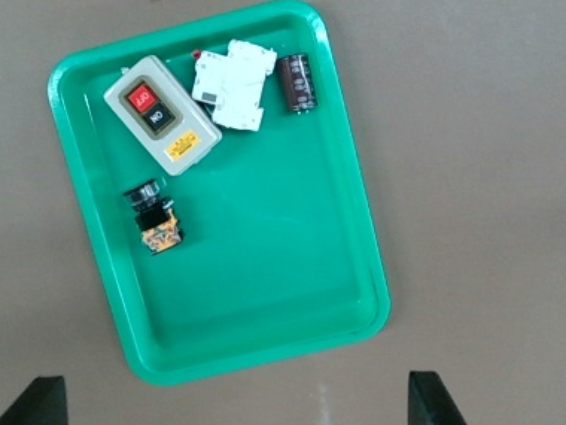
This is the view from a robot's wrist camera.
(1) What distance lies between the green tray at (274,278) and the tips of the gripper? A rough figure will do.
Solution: 16in.
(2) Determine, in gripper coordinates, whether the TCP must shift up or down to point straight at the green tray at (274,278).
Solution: Down.
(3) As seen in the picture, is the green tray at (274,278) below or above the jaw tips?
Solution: Above.
